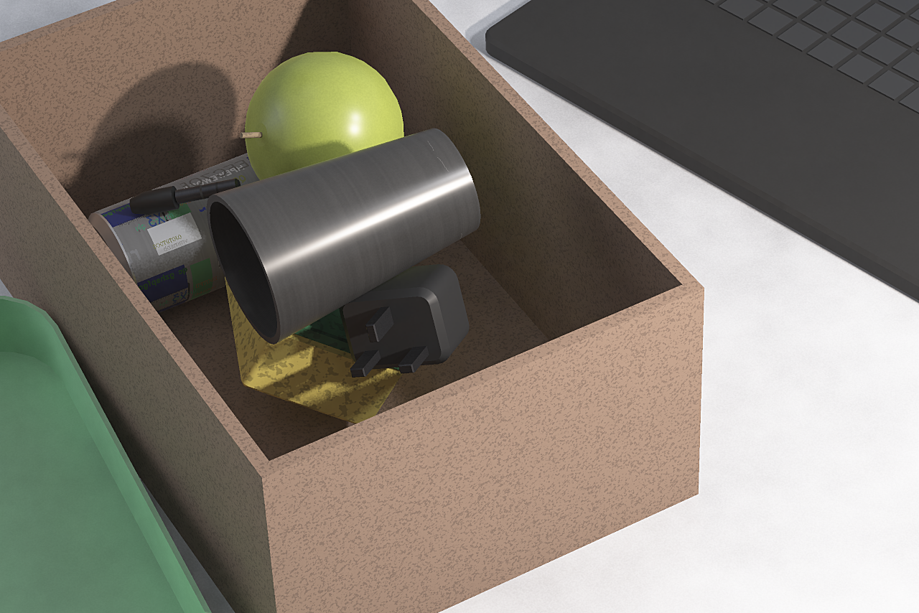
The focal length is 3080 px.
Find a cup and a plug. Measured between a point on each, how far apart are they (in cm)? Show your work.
Cup: pixel (339, 228), depth ≈ 124.1 cm
Plug: pixel (406, 321), depth ≈ 127.6 cm
Offset in the image plane ≈ 4.6 cm
Depth offset = 127.6 - 124.1 = 3.5 cm
Total distance = √(offset in the image plane² + depth offset²) = √(4.6² + 3.5²) = 5.8 cm
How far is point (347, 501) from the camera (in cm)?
120.1
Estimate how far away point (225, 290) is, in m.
1.417
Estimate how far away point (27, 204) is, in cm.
133.3
